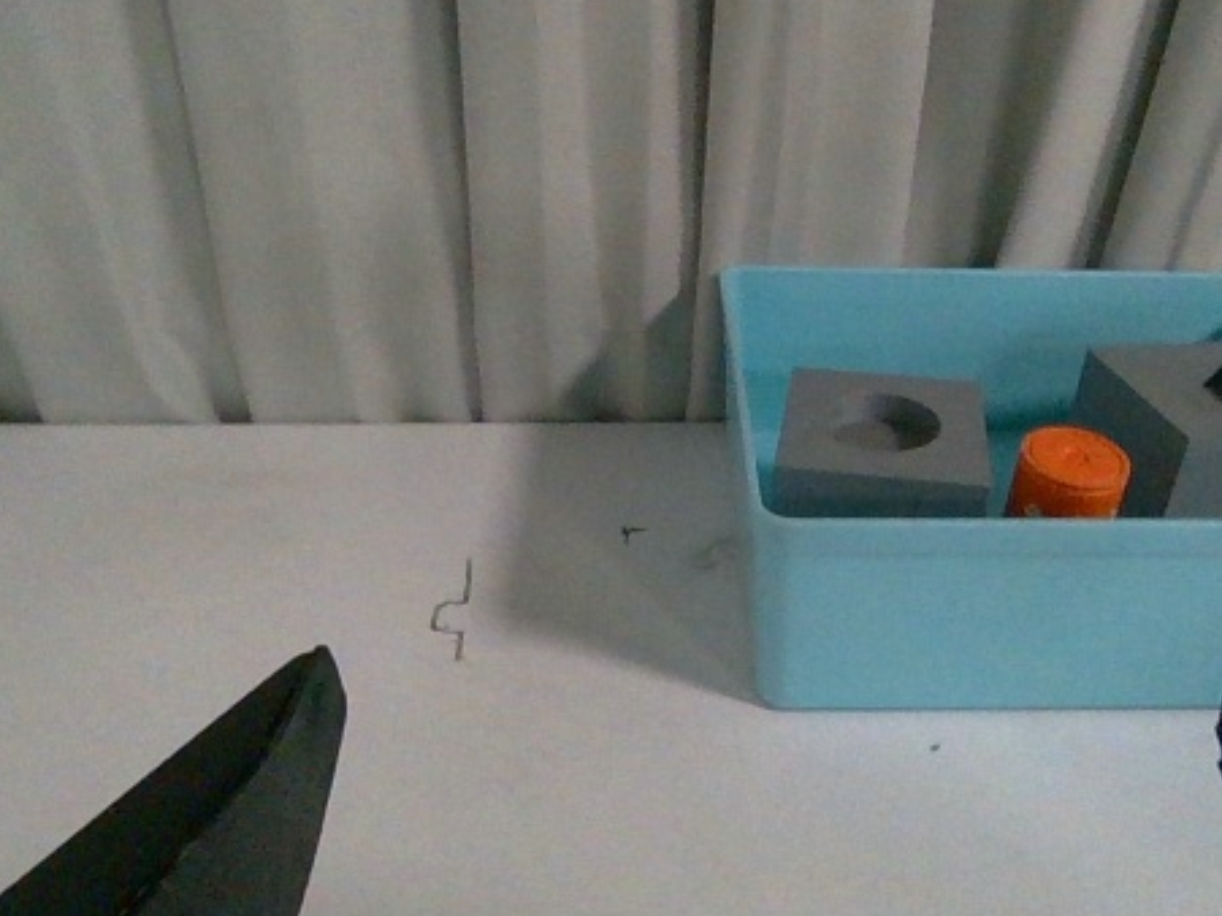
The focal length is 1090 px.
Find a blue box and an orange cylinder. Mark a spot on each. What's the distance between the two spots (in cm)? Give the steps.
Blue box: at (887, 589), depth ≈ 40.3 cm
Orange cylinder: at (1074, 472), depth ≈ 45.2 cm
Offset in the image plane ≈ 9.8 cm
Depth offset = 45.2 - 40.3 = 4.9 cm
Straight-line distance = √(offset in the image plane² + depth offset²) = √(9.8² + 4.9²) = 11.0 cm
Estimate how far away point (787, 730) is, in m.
0.44
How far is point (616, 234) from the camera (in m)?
0.57
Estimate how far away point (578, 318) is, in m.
0.60
